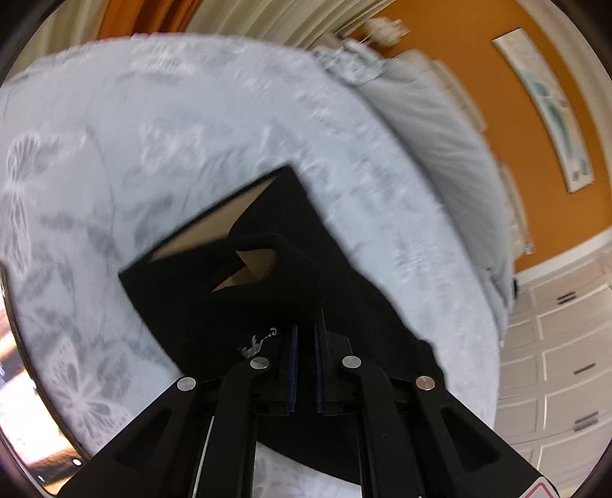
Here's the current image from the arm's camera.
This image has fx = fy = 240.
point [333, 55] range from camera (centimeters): 51.4
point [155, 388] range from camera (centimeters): 11.2
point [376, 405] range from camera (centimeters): 5.3
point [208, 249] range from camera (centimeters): 13.5
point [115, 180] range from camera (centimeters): 13.1
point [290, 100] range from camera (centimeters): 33.4
